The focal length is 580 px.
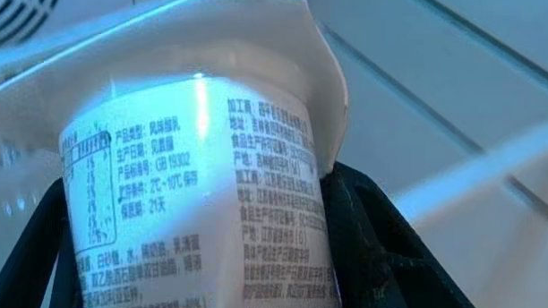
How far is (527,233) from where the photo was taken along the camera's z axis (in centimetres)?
21.5

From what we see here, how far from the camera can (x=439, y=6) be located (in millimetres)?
212

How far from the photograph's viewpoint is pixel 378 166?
258 mm

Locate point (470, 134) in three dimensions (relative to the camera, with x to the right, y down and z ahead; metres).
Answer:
(0.066, -0.006, 0.218)

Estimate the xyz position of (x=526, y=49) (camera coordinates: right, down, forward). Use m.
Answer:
(0.070, -0.029, 0.187)

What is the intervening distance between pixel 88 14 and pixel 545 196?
0.538 ft

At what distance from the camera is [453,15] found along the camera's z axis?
209mm

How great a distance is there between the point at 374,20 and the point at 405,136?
0.046 meters

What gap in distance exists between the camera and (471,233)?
0.236 m

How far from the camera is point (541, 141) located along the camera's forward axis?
179 mm

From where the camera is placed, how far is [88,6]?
0.203 meters

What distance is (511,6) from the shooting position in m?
0.186

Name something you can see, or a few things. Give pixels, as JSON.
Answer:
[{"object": "cup", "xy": [202, 267]}]
